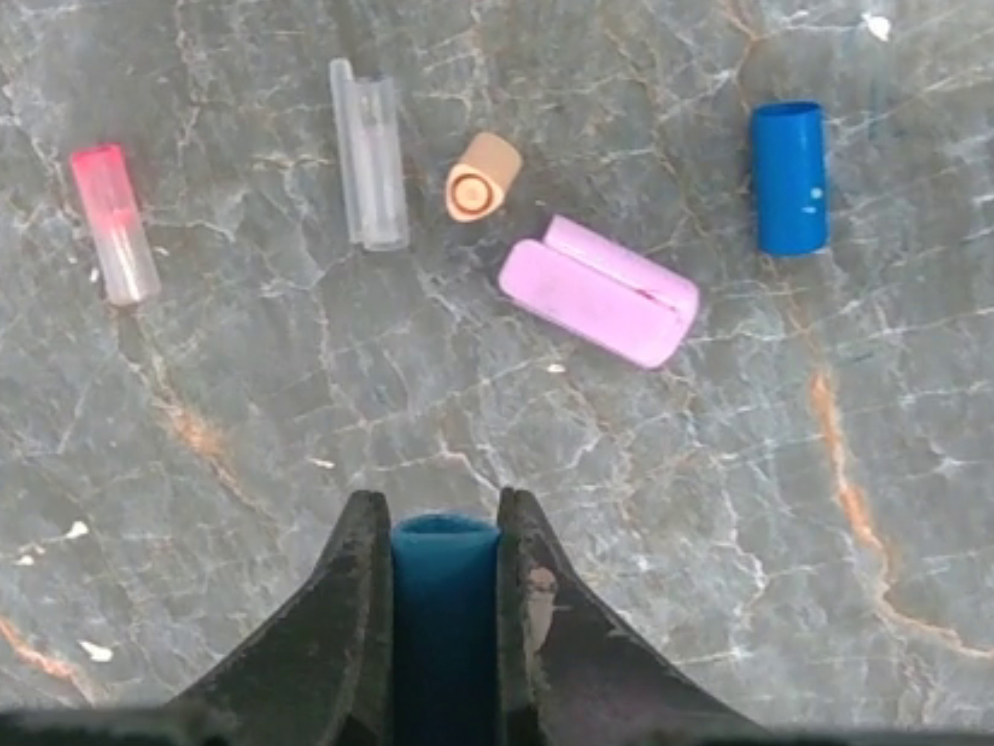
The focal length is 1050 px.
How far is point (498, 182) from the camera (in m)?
0.22
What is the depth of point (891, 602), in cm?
27.7
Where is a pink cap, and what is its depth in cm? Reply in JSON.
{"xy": [580, 278], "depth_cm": 23.6}
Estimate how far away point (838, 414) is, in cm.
25.7
